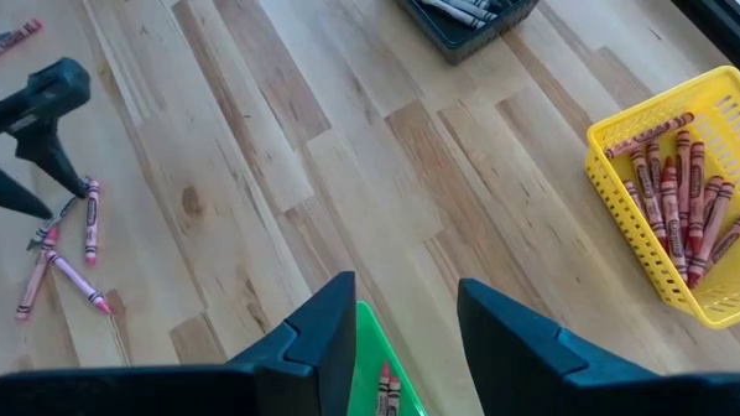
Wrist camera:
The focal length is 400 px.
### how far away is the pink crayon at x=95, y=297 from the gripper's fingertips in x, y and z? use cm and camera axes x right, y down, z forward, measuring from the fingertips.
(-27.7, 5.0, 26.2)

